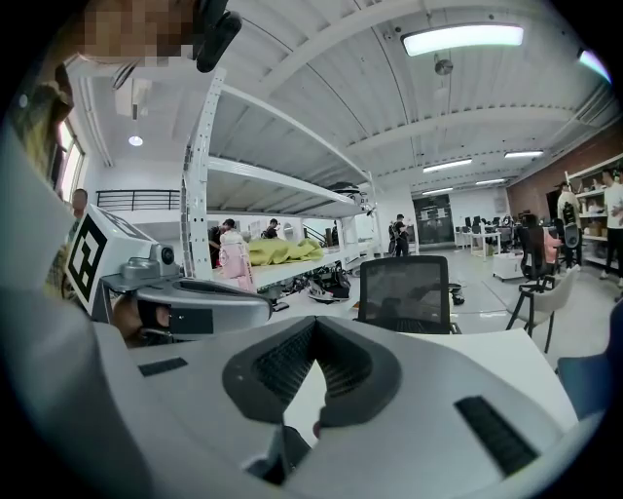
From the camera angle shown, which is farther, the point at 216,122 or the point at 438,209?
the point at 438,209

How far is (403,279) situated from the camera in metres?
0.72

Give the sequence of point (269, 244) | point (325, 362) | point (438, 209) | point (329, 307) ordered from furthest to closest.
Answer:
1. point (438, 209)
2. point (329, 307)
3. point (269, 244)
4. point (325, 362)

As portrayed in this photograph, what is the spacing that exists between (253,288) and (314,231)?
448.7 cm

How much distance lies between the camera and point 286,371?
2.61 inches

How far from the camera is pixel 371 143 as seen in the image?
2.31m

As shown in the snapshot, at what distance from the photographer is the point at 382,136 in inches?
84.39

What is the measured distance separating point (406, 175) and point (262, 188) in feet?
15.44

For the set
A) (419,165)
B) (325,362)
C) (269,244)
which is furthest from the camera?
(419,165)

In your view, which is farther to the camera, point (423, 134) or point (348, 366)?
point (423, 134)

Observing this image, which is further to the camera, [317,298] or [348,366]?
[317,298]

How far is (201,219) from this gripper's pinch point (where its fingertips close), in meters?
0.45

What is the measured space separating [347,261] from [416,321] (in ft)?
4.77

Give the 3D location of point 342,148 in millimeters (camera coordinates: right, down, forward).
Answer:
(545, -1968, 2656)

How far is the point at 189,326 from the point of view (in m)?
0.07

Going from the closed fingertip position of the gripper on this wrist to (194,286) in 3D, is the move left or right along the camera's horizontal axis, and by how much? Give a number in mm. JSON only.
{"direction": "left", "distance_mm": 119}

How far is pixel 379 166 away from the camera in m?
3.44

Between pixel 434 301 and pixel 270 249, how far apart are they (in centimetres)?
89.3

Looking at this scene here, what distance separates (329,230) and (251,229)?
2919mm

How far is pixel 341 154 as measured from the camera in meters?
1.18

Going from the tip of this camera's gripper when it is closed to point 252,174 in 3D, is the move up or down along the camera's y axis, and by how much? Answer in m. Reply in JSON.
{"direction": "up", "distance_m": 0.328}

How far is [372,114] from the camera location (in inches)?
67.82

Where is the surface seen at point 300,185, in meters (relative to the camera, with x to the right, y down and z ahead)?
(-0.079, -0.311, 0.733)

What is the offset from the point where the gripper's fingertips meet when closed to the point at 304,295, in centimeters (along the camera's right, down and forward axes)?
(-9.6, 41.4, 120.5)

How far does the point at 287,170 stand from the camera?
1.36m

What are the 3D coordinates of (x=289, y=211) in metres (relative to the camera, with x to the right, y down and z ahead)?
(-0.253, -0.336, 1.407)

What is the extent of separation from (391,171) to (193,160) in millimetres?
4654
